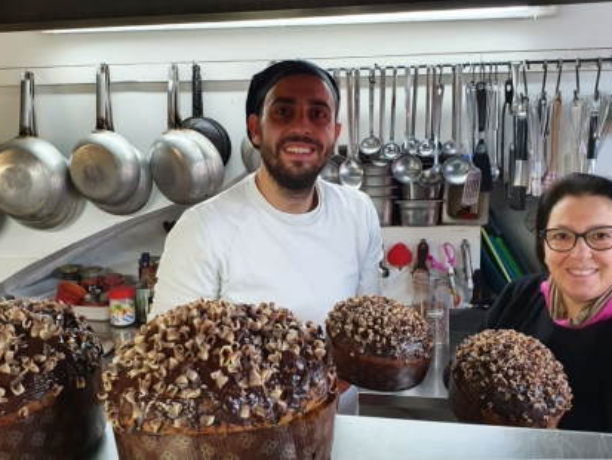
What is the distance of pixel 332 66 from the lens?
87.6 inches

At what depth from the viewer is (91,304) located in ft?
8.56

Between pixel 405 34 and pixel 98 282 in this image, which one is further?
pixel 98 282

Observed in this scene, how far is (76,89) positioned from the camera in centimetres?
233

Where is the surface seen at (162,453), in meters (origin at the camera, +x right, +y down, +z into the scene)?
(-0.14, 0.21, 0.52)

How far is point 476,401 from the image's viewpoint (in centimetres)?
97

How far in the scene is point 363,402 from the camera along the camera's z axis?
181 cm

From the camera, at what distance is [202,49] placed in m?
2.26

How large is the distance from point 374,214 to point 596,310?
0.68 metres

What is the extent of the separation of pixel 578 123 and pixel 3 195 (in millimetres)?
2267

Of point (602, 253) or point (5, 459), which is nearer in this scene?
point (5, 459)

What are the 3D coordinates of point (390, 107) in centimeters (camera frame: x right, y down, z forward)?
(36, -52, 233)

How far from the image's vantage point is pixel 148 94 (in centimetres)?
233

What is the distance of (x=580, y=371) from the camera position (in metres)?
1.31

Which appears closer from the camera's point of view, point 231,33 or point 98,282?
point 231,33

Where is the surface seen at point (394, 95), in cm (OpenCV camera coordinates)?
(35, -54, 221)

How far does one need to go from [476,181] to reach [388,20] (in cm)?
73

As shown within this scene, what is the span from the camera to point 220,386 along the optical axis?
1.73ft

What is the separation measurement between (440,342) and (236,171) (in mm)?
1090

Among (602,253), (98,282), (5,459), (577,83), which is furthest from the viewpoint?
(98,282)

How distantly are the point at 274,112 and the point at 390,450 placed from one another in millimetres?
958

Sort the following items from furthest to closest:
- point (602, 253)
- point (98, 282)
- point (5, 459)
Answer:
point (98, 282), point (602, 253), point (5, 459)

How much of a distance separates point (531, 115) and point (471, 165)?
289 millimetres
